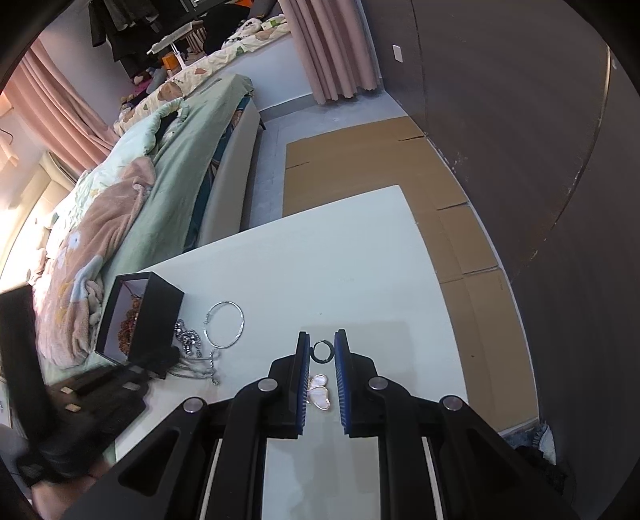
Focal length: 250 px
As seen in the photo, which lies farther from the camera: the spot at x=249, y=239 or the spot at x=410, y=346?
the spot at x=249, y=239
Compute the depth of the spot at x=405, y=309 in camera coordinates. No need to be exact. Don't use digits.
nineteen centimetres
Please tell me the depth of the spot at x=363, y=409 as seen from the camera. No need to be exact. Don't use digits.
seven centimetres
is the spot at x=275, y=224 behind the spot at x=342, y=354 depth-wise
yep
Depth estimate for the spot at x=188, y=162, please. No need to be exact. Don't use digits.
fifty-eight centimetres
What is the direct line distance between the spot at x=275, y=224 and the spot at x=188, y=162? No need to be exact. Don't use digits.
fifty-one centimetres
